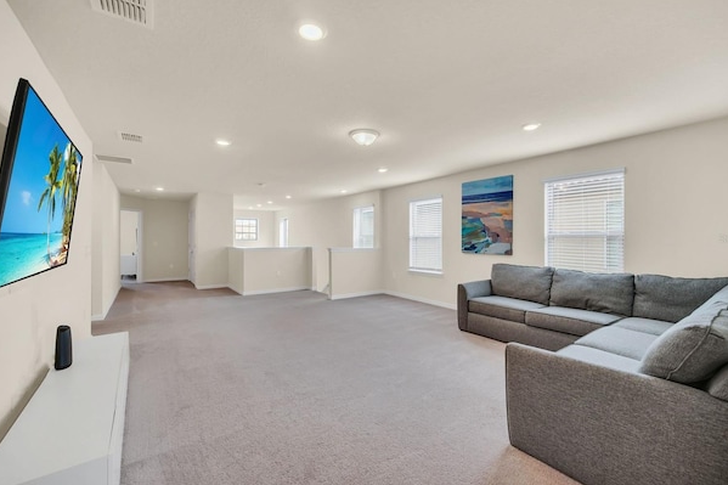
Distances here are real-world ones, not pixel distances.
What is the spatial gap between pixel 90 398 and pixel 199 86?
2089 mm

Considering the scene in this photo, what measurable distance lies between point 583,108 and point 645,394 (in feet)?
7.78

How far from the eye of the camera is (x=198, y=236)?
8155 millimetres

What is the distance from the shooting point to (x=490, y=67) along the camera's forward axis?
212cm

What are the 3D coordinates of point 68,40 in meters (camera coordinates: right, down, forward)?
(-1.68, -1.15, 1.89)

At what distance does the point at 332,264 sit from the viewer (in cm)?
667

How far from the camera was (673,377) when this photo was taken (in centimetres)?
141

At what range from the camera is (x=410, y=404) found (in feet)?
8.14

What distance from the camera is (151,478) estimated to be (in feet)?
5.74

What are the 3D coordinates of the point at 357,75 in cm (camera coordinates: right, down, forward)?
(-4, -116, 225)

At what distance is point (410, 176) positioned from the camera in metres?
5.88

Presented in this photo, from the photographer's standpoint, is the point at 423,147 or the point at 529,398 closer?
the point at 529,398

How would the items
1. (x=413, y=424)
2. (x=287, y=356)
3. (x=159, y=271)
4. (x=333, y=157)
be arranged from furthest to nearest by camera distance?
1. (x=159, y=271)
2. (x=333, y=157)
3. (x=287, y=356)
4. (x=413, y=424)

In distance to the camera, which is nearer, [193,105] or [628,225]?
[193,105]

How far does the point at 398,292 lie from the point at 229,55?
18.8 feet

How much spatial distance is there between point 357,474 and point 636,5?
2780 millimetres

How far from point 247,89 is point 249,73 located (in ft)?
0.82

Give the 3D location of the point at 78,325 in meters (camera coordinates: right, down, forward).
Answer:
(-2.61, 0.75, 3.07)

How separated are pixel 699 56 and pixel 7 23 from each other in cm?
383

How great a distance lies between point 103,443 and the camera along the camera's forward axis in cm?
132

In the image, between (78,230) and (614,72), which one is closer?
(614,72)

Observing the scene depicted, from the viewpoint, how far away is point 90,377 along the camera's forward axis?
1958 mm

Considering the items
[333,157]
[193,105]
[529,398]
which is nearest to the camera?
[529,398]
